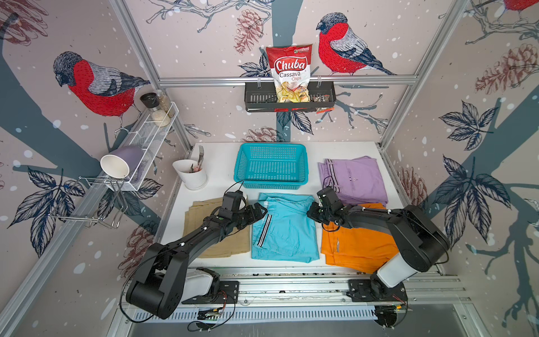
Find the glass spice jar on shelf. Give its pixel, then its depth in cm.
(167, 106), 87.9 cm
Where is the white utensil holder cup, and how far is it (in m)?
(182, 167), 1.017 m
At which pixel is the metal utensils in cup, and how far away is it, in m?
(198, 167), 1.020 m
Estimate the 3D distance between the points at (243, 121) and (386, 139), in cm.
86.2
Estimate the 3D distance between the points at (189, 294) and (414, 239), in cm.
57.5
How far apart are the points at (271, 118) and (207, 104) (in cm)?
35.2
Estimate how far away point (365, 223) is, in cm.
60.1
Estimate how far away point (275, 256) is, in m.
0.830
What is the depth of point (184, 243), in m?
0.492
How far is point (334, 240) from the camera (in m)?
0.856
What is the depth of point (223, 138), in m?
1.252
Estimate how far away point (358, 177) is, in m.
1.060
